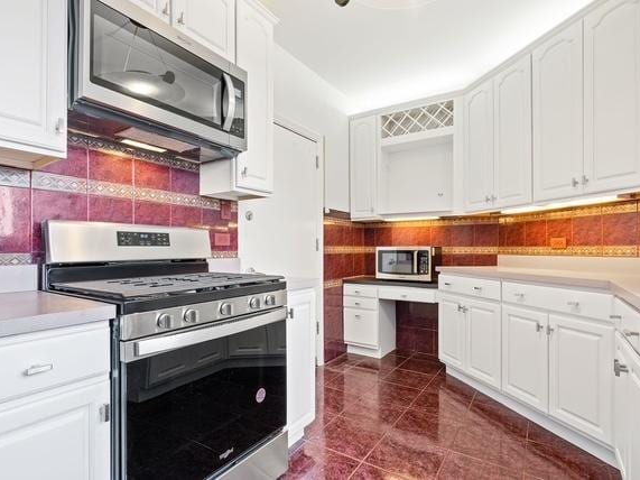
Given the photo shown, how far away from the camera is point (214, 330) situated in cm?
130

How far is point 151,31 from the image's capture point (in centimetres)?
144

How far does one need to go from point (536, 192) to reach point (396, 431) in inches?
70.3

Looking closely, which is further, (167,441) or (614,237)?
(614,237)

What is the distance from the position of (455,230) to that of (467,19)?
1.77m

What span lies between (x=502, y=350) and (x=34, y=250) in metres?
2.62

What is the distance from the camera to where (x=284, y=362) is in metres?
1.67

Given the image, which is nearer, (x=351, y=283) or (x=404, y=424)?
(x=404, y=424)

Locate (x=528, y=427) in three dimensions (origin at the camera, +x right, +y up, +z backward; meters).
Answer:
(1.23, -1.11, -2.11)

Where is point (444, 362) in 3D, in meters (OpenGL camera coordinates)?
(1.04, -1.03, -2.98)

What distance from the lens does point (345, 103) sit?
3.73 m

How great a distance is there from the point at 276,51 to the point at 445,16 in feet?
4.08

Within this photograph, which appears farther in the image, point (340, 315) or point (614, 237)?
point (340, 315)

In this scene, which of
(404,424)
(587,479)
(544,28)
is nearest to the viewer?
(587,479)

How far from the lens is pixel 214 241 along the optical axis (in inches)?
84.2

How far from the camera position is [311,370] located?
1972 mm

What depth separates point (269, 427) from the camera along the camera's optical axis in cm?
158

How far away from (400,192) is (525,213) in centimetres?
114

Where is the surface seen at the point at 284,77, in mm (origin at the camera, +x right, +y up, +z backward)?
(-286, 1292, -2839)

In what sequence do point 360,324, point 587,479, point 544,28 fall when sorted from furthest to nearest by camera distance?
point 360,324 → point 544,28 → point 587,479

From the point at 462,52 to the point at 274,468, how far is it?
3142 mm

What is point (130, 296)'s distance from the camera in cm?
107

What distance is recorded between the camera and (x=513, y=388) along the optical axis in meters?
2.27
